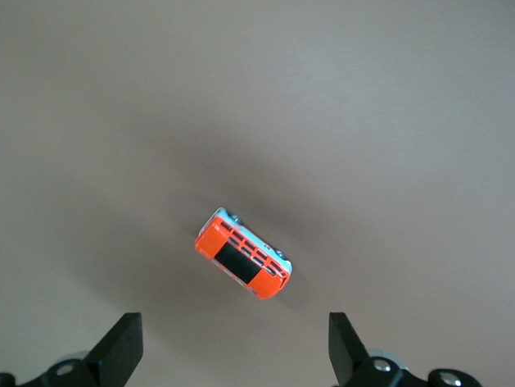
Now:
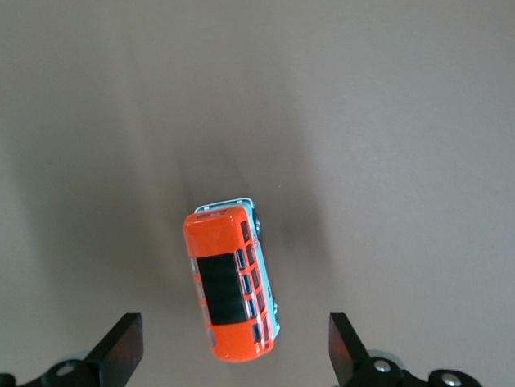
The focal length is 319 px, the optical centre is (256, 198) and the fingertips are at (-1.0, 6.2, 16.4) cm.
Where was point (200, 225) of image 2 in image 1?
[203, 239]
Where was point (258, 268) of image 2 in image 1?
[248, 239]
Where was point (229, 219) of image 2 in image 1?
[214, 226]
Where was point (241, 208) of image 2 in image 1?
[216, 216]
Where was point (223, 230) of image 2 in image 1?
[215, 233]
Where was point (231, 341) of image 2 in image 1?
[261, 285]
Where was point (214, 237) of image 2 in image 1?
[213, 239]
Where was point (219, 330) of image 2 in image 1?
[253, 284]
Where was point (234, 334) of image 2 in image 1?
[259, 279]
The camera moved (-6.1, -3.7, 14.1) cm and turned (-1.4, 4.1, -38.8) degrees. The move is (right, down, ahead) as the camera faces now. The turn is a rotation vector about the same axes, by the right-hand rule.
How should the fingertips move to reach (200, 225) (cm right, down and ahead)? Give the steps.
Match in image 1: (203, 239)
Lens distortion: small
With the camera's turn undone = (203, 239) rotated by (1.4, -4.1, 38.8) degrees = (169, 182)
Parallax in y = 182 − 225 = -43 px
Pixels from centre = 182 − 198 = -16 px
Depth = (focal length × move down − pixels from centre × move ahead) / parallax = (319 × (-3.7) − (-16) × 14.1) / (-43) = (-1180.3 − (-225.6)) / (-43) = -954.7 / (-43) = 22.2 cm
Right of the camera = (x − centre x) × depth / focal length = (200 − 256) × 22.2 / 319 = -3.9 cm
Down from the camera = (y − centre y) × depth / focal length = (225 − 198) × 22.2 / 319 = 1.9 cm
From the fingertips = (right, down, depth) − fingertips = (-3.9, 1.9, 22.2) − (-1.0, 6.2, 16.4) = (-2.9, -4.3, 5.8) cm
Between the fingers? no
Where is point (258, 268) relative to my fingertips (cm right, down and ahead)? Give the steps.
Match in image 1: (248, 239)
Lens distortion: small
With the camera's turn undone = (248, 239) rotated by (1.4, -4.1, 38.8) degrees = (205, 210)
Parallax in y = 210 − 268 = -58 px
Pixels from centre = 210 − 198 = 12 px
Depth = (focal length × move down − pixels from centre × move ahead) / parallax = (319 × (-3.7) − 12 × 14.1) / (-58) = (-1180.3 − 169.2) / (-58) = -1349.5 / (-58) = 23.3 cm
Right of the camera = (x − centre x) × depth / focal length = (258 − 256) × 23.3 / 319 = 0.1 cm
Down from the camera = (y − centre y) × depth / focal length = (268 − 198) × 23.3 / 319 = 5.1 cm
From the fingertips = (right, down, depth) − fingertips = (0.1, 5.1, 23.3) − (-1.0, 6.2, 16.4) = (1.1, -1.1, 6.9) cm
Between the fingers? no
